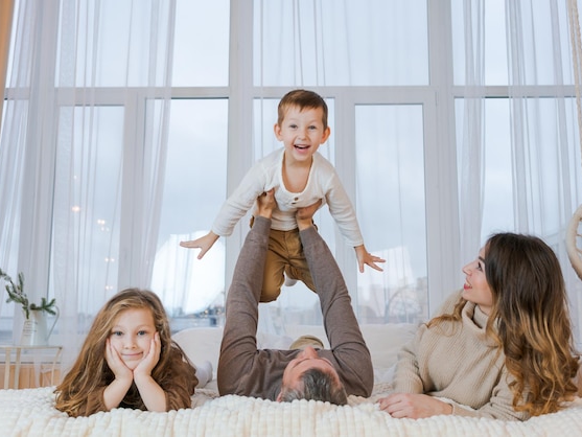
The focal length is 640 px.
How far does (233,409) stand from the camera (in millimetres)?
1230

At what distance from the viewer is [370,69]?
3607mm

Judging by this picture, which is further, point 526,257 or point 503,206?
point 503,206

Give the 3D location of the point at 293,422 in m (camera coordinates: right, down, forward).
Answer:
(0.00, 0.36, 1.12)

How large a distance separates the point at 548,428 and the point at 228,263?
2476mm

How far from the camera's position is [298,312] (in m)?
3.38

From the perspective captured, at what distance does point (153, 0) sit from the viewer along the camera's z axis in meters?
3.64

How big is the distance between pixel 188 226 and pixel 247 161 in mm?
496

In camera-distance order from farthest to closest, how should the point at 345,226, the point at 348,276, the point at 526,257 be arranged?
the point at 348,276, the point at 345,226, the point at 526,257

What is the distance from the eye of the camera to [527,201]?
11.3ft

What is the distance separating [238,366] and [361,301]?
188cm

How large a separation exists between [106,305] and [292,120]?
776 millimetres

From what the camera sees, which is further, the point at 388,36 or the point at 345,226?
the point at 388,36

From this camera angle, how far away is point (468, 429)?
113 centimetres

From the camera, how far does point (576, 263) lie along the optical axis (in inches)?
85.3

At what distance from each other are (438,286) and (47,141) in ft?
7.45

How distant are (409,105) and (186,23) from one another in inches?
55.0

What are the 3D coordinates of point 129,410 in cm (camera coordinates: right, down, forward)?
(-30, 35, 118)

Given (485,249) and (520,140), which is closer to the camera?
(485,249)

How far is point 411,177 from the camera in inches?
140

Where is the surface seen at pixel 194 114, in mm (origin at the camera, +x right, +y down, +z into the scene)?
(-560, -606, 3748)

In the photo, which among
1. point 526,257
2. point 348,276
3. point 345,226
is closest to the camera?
point 526,257

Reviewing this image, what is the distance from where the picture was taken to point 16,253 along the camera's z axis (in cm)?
354
